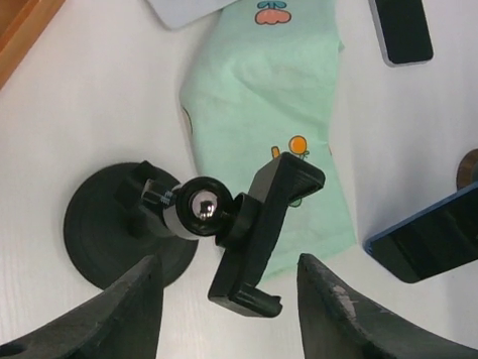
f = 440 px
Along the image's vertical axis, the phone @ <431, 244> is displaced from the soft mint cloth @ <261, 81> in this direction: down.
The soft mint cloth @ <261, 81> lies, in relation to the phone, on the left side of it in the image.
